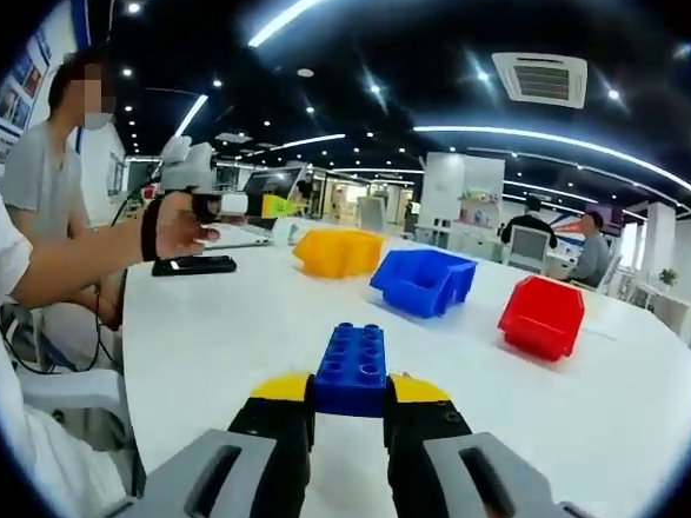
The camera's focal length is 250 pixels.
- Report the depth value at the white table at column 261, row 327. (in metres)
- about 0.267 m
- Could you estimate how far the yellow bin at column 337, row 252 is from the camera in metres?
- about 0.473 m
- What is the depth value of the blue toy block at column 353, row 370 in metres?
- about 0.105 m
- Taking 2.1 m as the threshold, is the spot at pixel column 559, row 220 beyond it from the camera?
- yep
